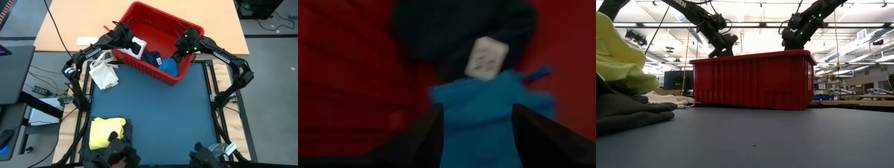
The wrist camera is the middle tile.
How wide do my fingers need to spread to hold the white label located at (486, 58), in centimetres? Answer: 4.3 centimetres
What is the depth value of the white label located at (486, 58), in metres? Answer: 0.280 metres
